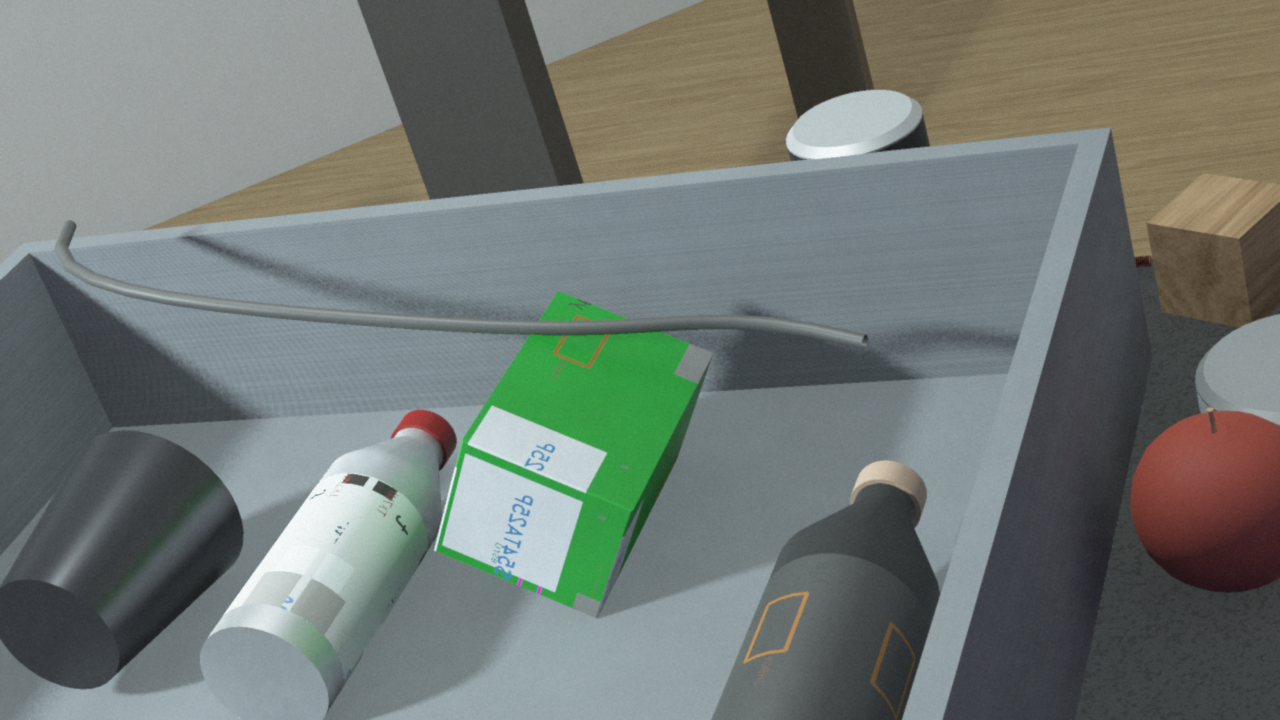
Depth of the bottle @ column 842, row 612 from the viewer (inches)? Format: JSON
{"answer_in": 30.1}
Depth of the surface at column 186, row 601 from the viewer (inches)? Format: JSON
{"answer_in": 38.3}
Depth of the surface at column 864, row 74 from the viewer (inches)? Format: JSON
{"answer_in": 130.3}
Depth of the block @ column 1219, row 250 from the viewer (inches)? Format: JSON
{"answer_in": 37.7}
